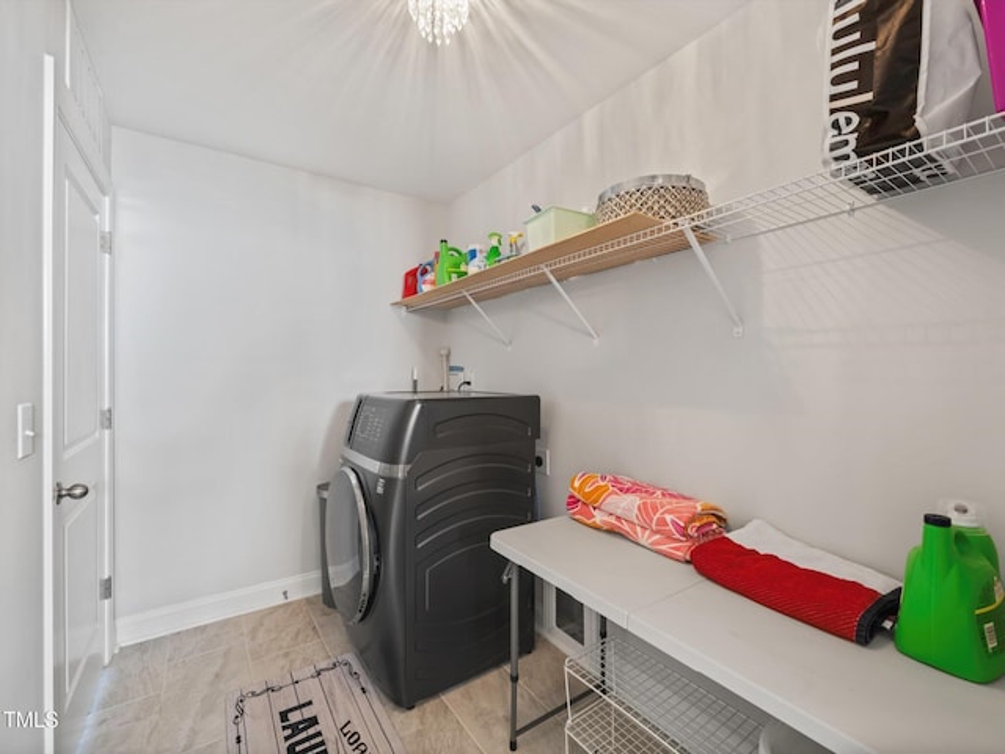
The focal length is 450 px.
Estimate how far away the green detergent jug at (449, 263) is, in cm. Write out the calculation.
Opposite edges: (445, 239), (445, 284)
Actual size ≈ 24.2 cm
Apparent size = 284 - 239 = 45 px
Distance = focal length × actual size / apparent size = 450 × 24.2 / 45 = 242.0 cm
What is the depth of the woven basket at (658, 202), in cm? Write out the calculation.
Opposite edges: (597, 200), (708, 194)
Actual size ≈ 34.0 cm
Apparent size = √((708 - 597)² + (200 - 194)²) = 111 px
Distance = focal length × actual size / apparent size = 450 × 34.0 / 111 = 137.8 cm
